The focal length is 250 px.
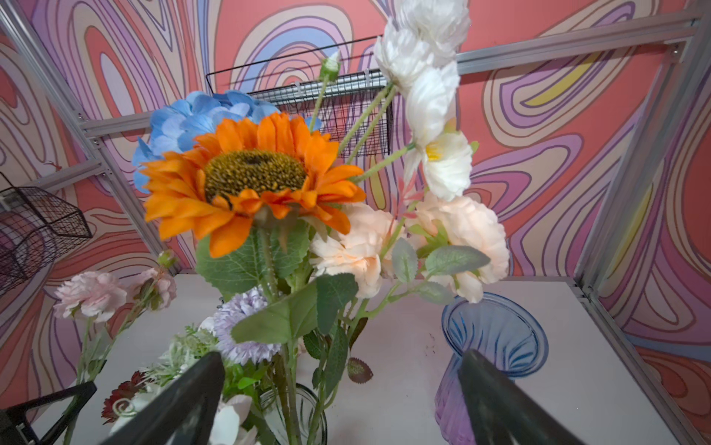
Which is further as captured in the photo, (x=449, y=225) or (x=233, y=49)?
(x=233, y=49)

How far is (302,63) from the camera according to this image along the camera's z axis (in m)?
0.499

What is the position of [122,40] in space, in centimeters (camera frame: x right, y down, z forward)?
(-47.8, -37.4, 54.5)

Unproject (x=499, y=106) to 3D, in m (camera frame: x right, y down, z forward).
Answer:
(0.295, -0.201, 0.461)

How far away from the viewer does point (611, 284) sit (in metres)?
0.524

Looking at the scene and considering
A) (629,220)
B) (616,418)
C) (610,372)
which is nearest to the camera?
(616,418)

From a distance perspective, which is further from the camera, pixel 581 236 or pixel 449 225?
pixel 581 236

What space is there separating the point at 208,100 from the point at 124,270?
0.805m

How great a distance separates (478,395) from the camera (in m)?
0.085

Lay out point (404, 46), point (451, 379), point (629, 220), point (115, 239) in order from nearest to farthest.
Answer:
point (404, 46)
point (451, 379)
point (629, 220)
point (115, 239)

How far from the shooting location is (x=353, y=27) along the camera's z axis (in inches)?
17.82

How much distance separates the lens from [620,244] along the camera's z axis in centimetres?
49.4

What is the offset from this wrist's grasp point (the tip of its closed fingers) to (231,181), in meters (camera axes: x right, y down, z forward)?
(-0.047, -0.067, 0.016)

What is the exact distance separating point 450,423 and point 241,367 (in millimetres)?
334

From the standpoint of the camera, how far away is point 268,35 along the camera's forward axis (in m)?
0.488

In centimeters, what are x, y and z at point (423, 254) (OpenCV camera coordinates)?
(5.8, 2.2, 17.6)

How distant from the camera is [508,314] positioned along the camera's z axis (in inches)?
11.80

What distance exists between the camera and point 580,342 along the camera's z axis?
45.5 cm

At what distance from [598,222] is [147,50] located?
102.1 centimetres

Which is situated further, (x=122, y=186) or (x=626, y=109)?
(x=122, y=186)

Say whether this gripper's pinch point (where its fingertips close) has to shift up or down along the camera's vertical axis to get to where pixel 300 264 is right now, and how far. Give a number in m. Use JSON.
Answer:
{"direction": "up", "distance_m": 0.023}

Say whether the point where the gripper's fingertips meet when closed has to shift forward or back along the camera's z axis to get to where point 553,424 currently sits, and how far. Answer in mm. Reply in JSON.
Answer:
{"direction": "back", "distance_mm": 33}

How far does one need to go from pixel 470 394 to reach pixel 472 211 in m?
0.099

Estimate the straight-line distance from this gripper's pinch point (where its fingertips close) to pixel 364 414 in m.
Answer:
0.421

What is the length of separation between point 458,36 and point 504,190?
42.4cm

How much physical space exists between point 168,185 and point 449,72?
136 millimetres

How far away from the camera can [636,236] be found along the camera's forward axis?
46.6 centimetres
